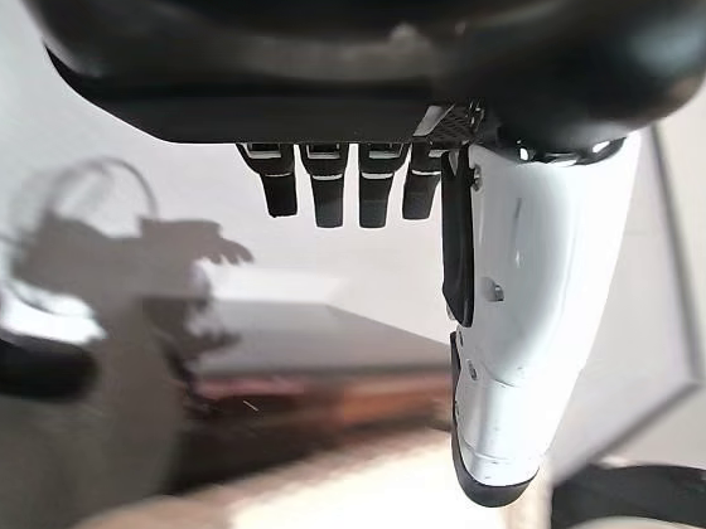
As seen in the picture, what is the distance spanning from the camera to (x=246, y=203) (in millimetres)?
591

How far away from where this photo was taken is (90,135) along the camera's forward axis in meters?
0.49

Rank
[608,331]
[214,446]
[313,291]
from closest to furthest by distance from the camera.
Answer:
[214,446], [313,291], [608,331]

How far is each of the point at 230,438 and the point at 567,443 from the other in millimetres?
1076

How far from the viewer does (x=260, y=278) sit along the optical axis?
1.954 ft

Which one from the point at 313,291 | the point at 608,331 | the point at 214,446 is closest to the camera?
the point at 214,446

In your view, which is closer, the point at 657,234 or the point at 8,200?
the point at 8,200

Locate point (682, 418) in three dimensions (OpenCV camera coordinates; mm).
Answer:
(1005, 471, 1249)

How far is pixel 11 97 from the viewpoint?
1.479 ft

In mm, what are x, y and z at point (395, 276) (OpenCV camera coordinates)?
(77, 22, 740)

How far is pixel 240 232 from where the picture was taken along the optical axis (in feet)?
1.91

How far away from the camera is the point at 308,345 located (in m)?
0.63

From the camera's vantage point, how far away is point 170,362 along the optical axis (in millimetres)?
520

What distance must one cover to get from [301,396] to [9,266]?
40.3 centimetres

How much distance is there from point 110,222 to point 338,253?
32.5 cm

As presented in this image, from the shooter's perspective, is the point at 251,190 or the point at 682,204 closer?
the point at 251,190

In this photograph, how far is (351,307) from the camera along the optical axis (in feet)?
2.24

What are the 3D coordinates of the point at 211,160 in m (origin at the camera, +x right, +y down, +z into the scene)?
(-0.197, -0.145, 0.566)

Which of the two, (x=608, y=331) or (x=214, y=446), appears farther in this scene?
(x=608, y=331)

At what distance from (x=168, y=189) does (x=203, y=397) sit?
40.3 centimetres

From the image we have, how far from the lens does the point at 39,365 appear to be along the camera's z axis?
447 millimetres

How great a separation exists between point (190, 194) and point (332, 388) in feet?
1.31

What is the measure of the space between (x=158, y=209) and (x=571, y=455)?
110.1cm
